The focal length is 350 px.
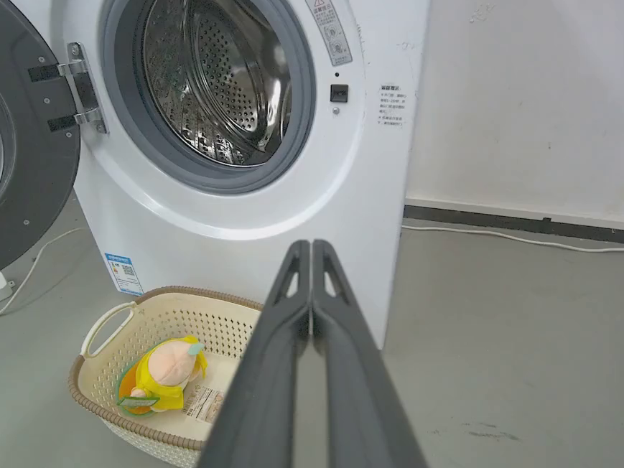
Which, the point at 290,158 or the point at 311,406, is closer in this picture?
the point at 290,158

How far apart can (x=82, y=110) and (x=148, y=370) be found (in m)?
0.423

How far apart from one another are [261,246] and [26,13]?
1.618ft

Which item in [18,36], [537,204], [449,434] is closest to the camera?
[18,36]

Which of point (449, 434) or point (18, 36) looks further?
point (449, 434)

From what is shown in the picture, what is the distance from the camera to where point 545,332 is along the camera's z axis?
28.56 inches

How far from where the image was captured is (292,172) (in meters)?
0.528

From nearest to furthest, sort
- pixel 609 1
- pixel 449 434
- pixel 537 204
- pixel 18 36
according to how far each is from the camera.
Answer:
1. pixel 18 36
2. pixel 449 434
3. pixel 609 1
4. pixel 537 204

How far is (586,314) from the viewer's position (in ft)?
2.494

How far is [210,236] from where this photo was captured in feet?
2.043

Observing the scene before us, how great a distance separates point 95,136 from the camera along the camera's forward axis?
1.938 feet

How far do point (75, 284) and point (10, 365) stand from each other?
0.246 metres

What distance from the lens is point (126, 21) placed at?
49.3 centimetres

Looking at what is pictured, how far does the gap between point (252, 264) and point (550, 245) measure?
0.828 metres

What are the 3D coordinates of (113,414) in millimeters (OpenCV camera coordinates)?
(-254, 231, 441)

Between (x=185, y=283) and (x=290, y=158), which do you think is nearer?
(x=290, y=158)

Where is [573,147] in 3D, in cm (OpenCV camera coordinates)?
(64.7, -21.5, 86.9)

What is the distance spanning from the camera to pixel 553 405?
596mm

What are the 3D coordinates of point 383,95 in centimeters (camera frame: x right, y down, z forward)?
(8.4, -16.4, 41.5)

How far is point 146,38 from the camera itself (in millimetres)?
554

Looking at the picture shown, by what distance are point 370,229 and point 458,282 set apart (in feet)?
1.488

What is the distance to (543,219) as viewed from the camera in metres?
0.982

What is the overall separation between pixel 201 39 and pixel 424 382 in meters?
0.783
